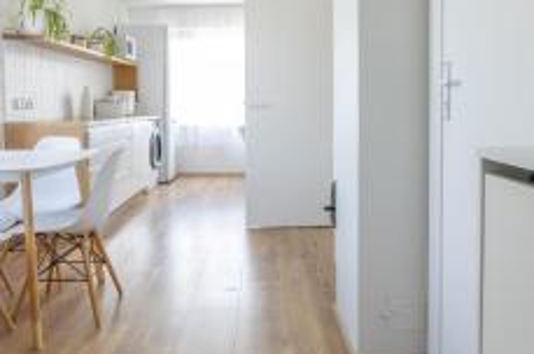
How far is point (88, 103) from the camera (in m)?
5.520
